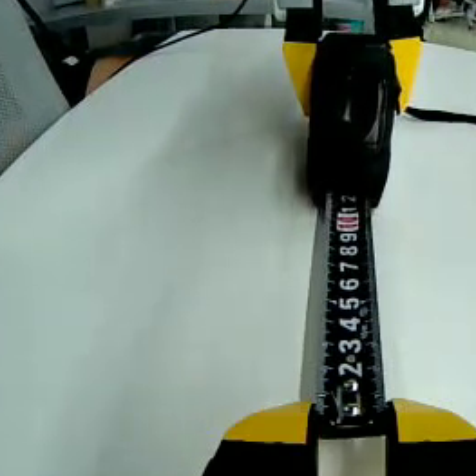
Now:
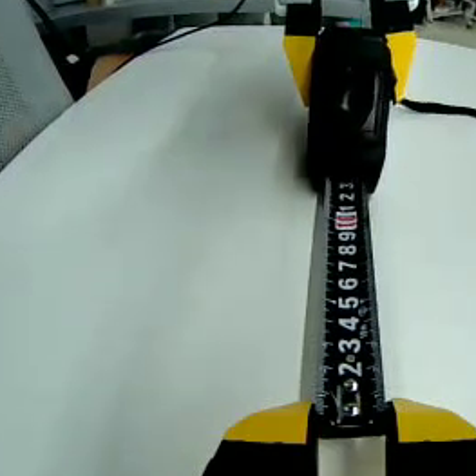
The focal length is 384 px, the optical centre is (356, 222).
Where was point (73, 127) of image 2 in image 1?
[70, 132]
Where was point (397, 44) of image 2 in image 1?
[401, 51]
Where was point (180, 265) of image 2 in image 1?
[178, 279]
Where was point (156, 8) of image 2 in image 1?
[156, 9]
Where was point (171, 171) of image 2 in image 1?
[169, 179]
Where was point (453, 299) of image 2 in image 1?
[458, 315]
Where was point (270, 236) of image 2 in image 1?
[271, 249]
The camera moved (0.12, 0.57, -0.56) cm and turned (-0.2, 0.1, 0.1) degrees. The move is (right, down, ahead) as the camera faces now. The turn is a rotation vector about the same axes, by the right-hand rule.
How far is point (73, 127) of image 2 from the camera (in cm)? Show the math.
In image 1: (70, 132)
Lens distortion: too large to triangulate
Depth by eye ≈ 25.9 cm
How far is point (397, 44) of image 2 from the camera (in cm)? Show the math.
In image 1: (401, 51)
Lens distortion: too large to triangulate
Depth by eye ≈ 22.5 cm
